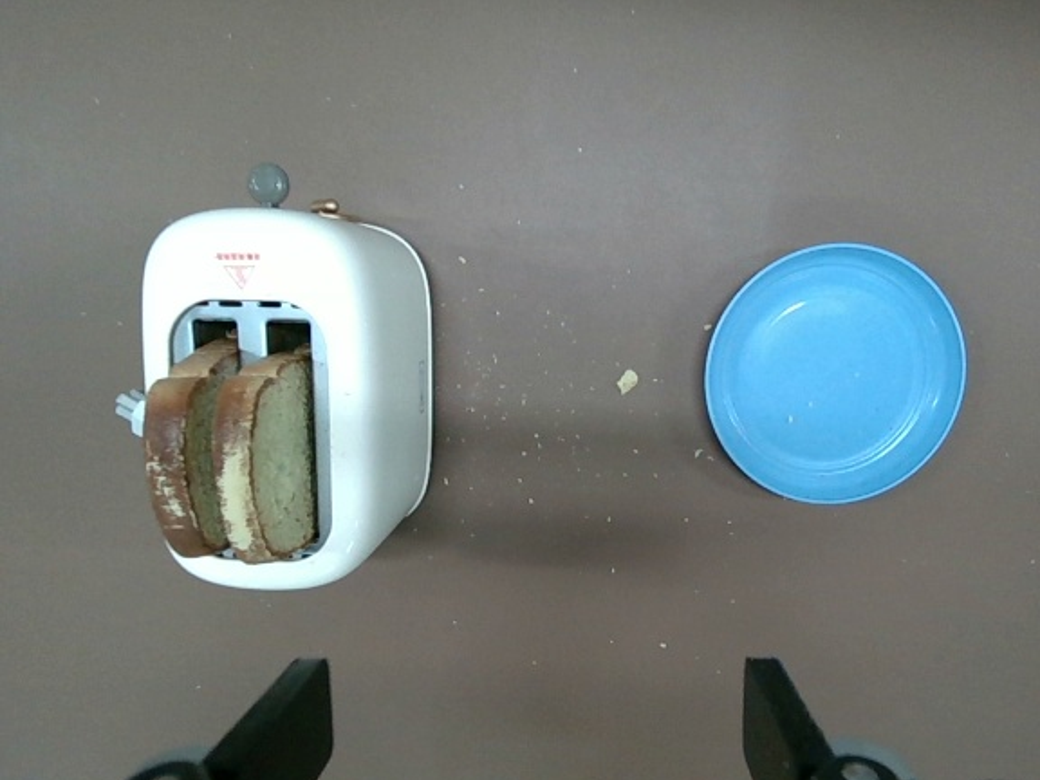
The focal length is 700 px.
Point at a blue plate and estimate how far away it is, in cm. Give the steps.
Pixel: (835, 372)
Opposite edges: (705, 374), (966, 374)
Size in the image = 966 - 705 = 261 px
Real size: about 19.9 cm
Depth = focal length * real size / size in the image = 700 * 19.9 / 261 = 53.4 cm
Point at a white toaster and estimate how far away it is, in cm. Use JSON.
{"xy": [378, 331], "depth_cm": 40.6}
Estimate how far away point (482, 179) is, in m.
0.528
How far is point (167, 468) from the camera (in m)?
0.333
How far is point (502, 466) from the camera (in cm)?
56.4
